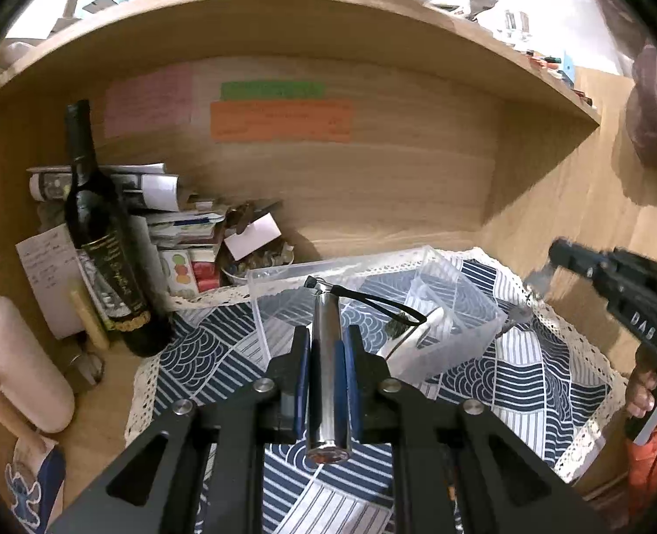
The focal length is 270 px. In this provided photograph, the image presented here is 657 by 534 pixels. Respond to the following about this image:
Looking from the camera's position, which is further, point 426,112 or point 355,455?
point 426,112

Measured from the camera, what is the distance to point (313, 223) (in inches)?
17.00

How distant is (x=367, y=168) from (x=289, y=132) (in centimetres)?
13.3

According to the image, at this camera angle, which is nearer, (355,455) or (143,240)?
(355,455)

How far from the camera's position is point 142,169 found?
210 millimetres

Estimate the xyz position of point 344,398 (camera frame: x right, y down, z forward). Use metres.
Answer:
(0.005, 0.045, 0.085)

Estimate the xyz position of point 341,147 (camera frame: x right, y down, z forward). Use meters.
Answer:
(0.019, -0.178, 0.373)

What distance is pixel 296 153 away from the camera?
14.30 inches

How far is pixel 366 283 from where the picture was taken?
406 mm

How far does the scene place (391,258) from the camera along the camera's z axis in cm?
35.9

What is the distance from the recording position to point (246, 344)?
285mm

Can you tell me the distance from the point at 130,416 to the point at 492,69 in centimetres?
52.8

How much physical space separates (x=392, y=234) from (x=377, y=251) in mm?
43

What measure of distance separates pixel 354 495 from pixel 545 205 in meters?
0.493

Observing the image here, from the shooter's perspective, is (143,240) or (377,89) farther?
(377,89)

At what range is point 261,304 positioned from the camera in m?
0.341

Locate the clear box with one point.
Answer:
(460, 297)

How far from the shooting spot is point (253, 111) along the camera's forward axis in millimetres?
313
